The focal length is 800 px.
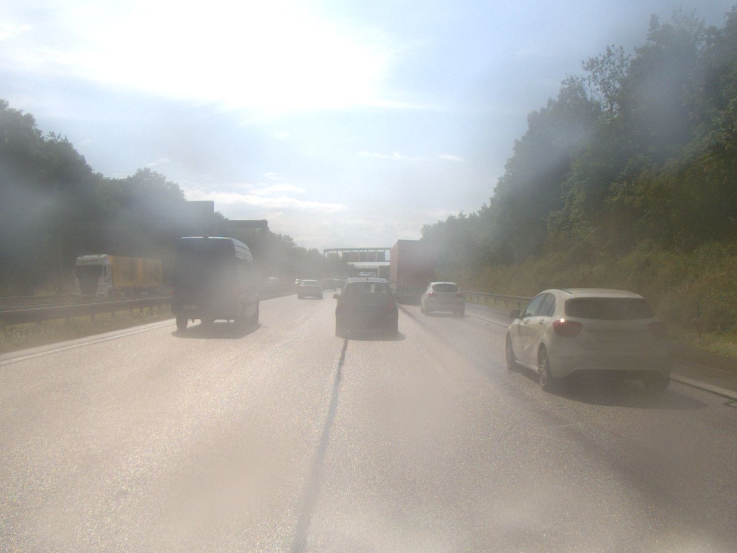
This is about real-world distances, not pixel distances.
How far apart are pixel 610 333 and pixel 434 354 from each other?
6580 millimetres

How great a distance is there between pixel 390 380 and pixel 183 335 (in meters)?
11.0

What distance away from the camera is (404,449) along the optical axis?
7.34m

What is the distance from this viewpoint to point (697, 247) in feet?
112

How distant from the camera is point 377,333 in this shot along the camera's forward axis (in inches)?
925

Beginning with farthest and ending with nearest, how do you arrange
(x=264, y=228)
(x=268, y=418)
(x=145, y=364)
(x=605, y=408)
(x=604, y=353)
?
1. (x=264, y=228)
2. (x=145, y=364)
3. (x=604, y=353)
4. (x=605, y=408)
5. (x=268, y=418)

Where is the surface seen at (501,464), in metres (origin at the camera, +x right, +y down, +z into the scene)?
(1.12, 1.52, 6.75)

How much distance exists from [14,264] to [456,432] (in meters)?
79.6

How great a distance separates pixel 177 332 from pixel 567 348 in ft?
48.1

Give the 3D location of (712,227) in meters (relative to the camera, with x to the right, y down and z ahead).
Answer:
(15.97, -2.14, 36.87)

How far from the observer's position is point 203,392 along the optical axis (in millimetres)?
10902

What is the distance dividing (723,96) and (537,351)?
23955 millimetres

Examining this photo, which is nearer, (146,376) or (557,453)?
(557,453)

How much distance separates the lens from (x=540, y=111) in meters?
76.3

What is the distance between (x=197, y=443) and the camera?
750 centimetres

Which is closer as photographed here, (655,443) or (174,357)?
(655,443)

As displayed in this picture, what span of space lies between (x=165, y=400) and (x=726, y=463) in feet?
22.0

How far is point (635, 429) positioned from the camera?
8.26 m

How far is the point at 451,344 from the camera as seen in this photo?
19540 millimetres

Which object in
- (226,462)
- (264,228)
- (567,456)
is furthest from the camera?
(264,228)

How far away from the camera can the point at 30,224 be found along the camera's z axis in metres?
77.2

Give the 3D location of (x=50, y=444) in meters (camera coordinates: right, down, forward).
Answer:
(-2.98, 1.50, 7.54)
